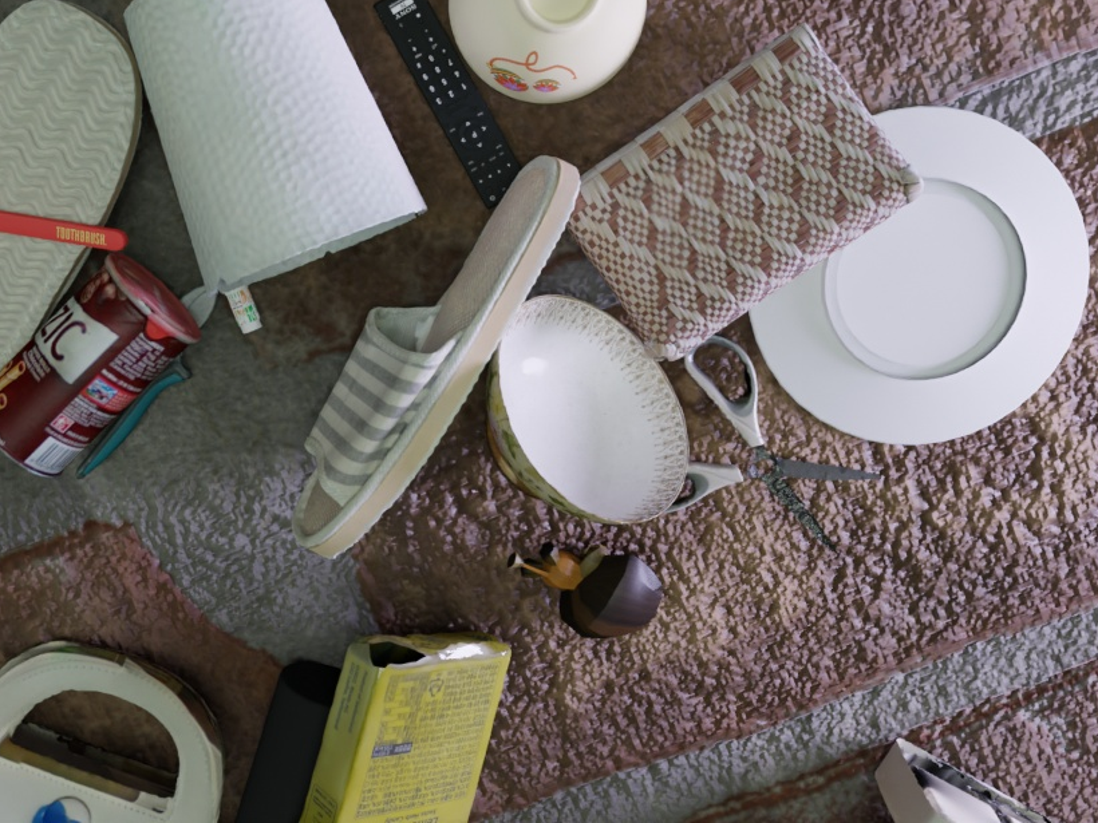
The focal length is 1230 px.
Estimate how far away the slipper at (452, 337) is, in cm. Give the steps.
Edge pixels: (538, 157), (305, 549)
Actual span across the view ≈ 26.6 cm
Span in the image = √((538 - 305)² + (549 - 157)²) = 456 px
Depth = focal length · actual span / span in the image = 1230 · 26.6 / 456 = 71.8 cm
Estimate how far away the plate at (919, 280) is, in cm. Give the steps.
Edge pixels: (1028, 139), (839, 432)
Actual span across the view ≈ 21.2 cm
Span in the image = √((1028 - 839)² + (432 - 139)²) = 349 px
Depth = focal length · actual span / span in the image = 1230 · 21.2 / 349 = 74.7 cm
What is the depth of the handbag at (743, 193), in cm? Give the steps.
Edge pixels: (606, 284), (863, 103)
Actual span across the view ≈ 18.6 cm
Span in the image = √((863 - 606)² + (284 - 103)²) = 314 px
Depth = focal length · actual span / span in the image = 1230 · 18.6 / 314 = 72.9 cm
